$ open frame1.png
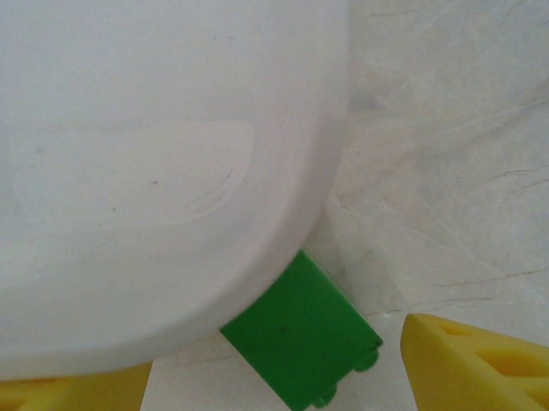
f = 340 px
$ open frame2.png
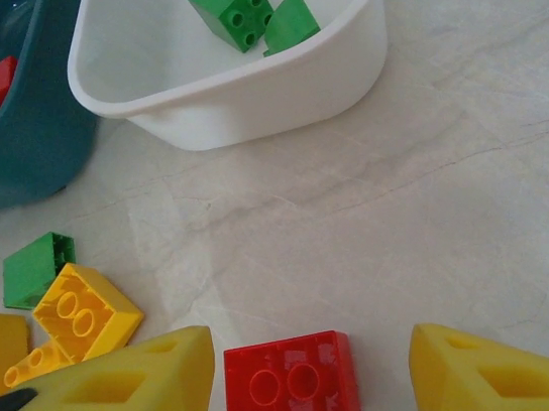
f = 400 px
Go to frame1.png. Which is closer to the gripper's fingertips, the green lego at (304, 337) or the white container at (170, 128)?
green lego
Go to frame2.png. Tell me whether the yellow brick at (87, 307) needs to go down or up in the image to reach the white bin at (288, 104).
up
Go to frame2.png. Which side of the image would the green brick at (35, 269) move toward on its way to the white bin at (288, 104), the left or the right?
right
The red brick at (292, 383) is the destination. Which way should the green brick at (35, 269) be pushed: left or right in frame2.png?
right
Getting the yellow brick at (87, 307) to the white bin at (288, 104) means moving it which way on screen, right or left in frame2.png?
right
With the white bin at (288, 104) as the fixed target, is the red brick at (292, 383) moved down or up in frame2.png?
up
